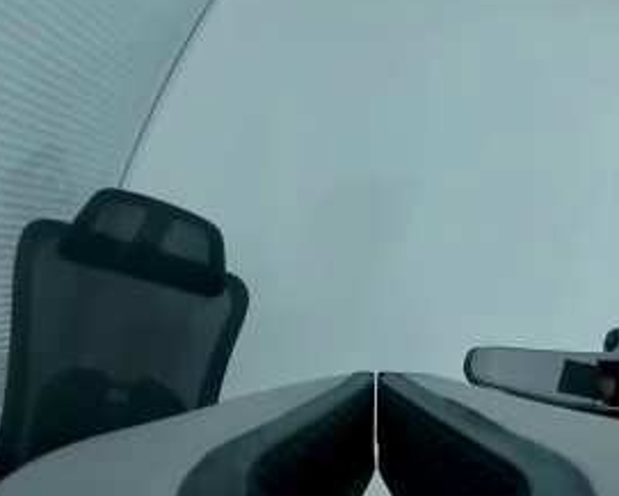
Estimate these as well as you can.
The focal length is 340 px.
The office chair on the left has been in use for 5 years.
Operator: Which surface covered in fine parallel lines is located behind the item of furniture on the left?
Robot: A pale, horizontally striped surface resembling blinds is behind the chair.
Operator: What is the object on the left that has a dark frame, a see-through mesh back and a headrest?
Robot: Chair
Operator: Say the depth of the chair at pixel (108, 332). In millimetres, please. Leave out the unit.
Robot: 694
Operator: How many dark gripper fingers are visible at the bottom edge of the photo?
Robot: Two gripper fingers
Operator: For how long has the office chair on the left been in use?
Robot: The office chair on the left has been in use for 5 years.
